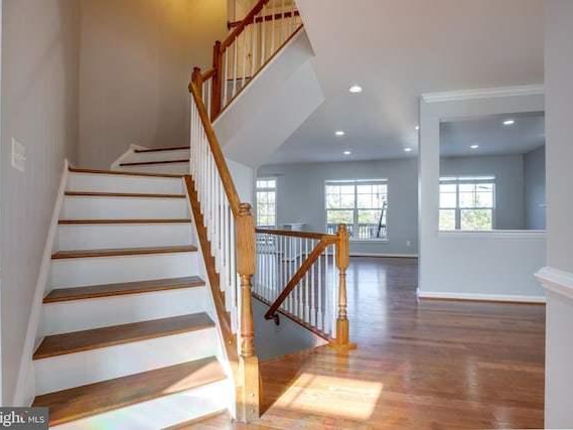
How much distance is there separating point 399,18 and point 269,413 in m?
2.81

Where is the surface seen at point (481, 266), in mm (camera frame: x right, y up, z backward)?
(2479, -649, -3680)

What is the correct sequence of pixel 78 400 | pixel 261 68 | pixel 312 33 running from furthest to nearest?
pixel 261 68 → pixel 312 33 → pixel 78 400

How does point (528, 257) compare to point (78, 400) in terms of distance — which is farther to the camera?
point (528, 257)

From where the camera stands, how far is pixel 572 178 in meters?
0.86

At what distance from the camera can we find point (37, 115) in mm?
1709

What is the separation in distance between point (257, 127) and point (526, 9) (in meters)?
2.62

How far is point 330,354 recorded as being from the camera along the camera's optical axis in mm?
2308

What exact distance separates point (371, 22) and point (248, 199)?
292 centimetres

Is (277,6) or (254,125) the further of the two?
(277,6)

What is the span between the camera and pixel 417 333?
269 centimetres

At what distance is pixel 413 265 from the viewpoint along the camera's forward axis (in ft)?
21.7

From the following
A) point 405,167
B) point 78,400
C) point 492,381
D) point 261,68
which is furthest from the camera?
point 405,167

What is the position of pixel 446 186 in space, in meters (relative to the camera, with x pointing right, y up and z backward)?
(4.23, 0.75, -7.71)

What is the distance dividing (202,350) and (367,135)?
4.97 meters

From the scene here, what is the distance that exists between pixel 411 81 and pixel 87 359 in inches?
147

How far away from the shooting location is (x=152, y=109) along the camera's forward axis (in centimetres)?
422

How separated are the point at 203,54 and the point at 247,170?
1.94 m

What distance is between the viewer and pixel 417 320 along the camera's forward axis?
119 inches

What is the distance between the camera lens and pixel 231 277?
1797 mm

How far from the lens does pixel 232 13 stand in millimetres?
4510

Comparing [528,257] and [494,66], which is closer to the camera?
[494,66]

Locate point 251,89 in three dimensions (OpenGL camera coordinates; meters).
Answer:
(-0.38, 1.39, -3.34)
